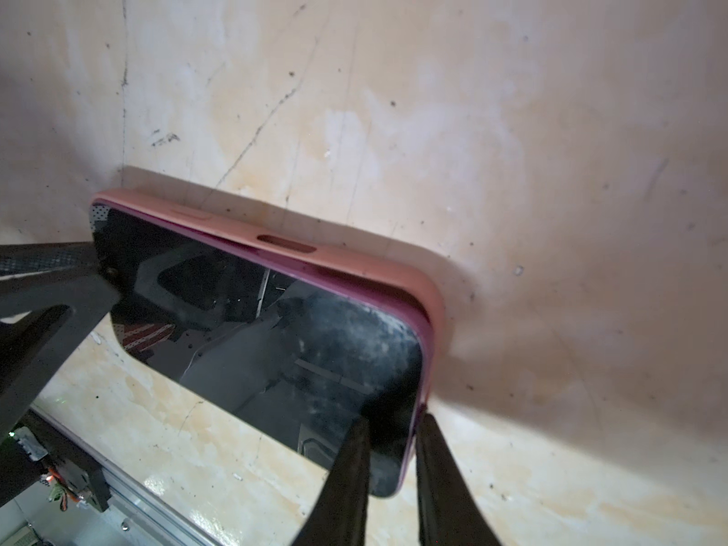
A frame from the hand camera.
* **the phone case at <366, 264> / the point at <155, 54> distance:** 9.5 cm
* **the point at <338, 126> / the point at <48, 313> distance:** 13.6 cm
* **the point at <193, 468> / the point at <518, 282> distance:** 24.7 cm
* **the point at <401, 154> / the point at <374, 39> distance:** 2.5 cm
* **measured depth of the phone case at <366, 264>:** 9.1 cm
